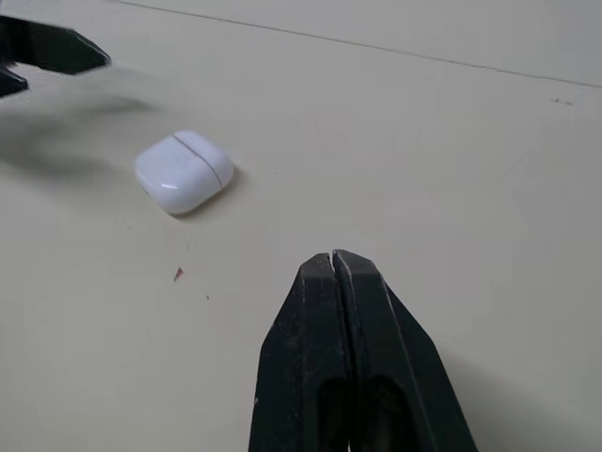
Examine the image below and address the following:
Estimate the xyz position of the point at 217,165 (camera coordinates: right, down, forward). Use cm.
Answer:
(-4.5, -3.3, 19.6)

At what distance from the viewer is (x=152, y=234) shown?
7.83 inches

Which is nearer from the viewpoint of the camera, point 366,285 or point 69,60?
point 366,285

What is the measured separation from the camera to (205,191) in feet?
0.637

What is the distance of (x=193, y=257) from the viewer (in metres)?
0.183

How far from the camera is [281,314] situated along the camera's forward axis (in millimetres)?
71

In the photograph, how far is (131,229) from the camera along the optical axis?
203 mm

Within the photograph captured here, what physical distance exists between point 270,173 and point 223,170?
2.9 cm

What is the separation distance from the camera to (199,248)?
7.35 inches

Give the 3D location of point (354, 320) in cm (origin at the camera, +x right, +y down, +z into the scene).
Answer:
(1.0, 1.7, 6.7)

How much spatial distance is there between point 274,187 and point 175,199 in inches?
2.10

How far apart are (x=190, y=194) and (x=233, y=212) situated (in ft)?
0.081

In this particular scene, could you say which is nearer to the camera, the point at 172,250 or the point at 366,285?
the point at 366,285

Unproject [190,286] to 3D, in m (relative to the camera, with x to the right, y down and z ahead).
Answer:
(-0.053, 0.028, 0.171)

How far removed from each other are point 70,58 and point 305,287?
0.857 feet

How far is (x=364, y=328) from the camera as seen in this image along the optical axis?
0.213 feet

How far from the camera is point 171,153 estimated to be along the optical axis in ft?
0.644

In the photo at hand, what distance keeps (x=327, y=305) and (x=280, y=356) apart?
0.043 ft

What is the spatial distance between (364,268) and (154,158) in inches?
6.13

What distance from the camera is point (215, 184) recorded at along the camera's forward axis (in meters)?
0.197
